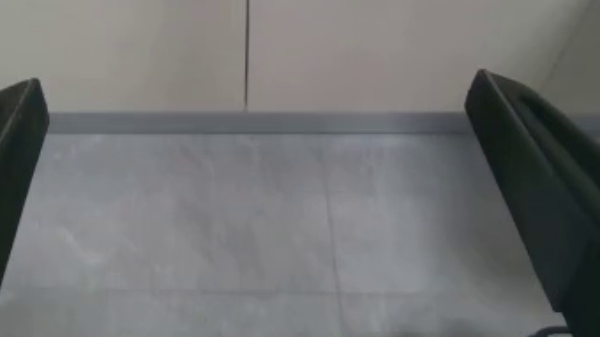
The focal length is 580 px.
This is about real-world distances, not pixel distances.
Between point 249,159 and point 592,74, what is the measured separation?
53.0 cm

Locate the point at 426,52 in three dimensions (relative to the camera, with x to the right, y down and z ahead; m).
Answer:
(0.171, -0.161, 0.807)

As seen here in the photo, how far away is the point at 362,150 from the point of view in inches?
40.33

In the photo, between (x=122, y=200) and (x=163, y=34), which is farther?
(x=122, y=200)

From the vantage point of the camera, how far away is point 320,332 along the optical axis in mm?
841

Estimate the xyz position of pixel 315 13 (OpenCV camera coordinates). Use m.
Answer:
(0.019, -0.199, 0.732)

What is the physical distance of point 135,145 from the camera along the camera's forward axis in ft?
3.24

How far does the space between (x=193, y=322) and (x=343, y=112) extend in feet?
1.26

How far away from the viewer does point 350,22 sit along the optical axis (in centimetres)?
75.2

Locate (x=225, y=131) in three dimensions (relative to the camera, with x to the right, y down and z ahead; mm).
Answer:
(-134, -67, 1015)

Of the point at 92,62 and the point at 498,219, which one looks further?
the point at 498,219

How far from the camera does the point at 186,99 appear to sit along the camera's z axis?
2.786 feet

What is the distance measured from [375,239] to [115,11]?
51.9 cm

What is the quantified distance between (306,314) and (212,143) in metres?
0.34

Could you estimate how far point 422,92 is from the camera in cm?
88.1

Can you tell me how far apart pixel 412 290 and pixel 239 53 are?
0.43m

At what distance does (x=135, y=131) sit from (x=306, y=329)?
445 mm

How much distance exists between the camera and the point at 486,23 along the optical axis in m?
0.77

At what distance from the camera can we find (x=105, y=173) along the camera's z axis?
3.115 feet

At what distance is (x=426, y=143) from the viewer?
1044 millimetres
